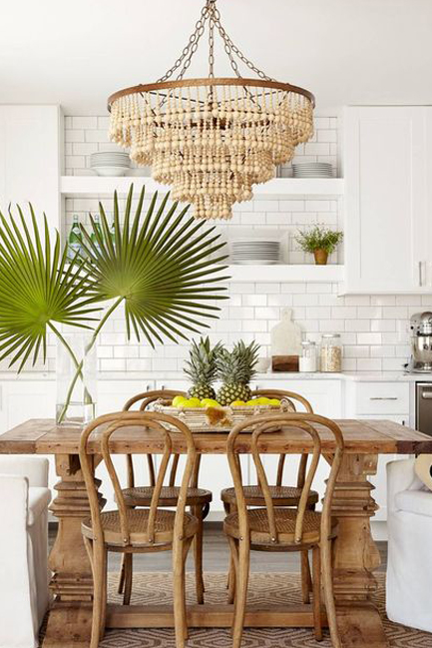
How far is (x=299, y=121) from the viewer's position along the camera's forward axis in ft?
12.2

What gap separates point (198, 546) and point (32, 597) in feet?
2.86

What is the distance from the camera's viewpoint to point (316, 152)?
271 inches

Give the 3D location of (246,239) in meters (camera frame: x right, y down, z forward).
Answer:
(0.22, -0.61, 6.79)

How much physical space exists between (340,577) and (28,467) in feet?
5.06

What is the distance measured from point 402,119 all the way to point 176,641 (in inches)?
164

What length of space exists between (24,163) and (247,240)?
164cm

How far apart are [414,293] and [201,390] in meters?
2.94

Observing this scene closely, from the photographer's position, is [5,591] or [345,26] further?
[345,26]

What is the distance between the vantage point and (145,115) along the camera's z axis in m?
3.62

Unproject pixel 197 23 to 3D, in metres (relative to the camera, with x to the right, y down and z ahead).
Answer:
(-0.10, -1.54, 4.84)

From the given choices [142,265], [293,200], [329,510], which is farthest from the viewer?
[293,200]

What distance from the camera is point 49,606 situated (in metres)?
4.05

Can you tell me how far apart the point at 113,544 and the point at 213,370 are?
910 mm

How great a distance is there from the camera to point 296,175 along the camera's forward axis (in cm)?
666

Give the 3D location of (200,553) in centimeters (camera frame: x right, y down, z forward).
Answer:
(-7, 104, 425)

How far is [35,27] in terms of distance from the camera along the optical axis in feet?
16.2

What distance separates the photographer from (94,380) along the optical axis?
4.08m

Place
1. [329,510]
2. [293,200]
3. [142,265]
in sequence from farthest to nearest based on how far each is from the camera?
[293,200] > [142,265] > [329,510]

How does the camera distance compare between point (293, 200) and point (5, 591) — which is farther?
point (293, 200)

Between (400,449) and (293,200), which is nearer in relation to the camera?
(400,449)

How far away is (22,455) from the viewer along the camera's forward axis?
188 inches

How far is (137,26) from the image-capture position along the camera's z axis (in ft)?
16.2
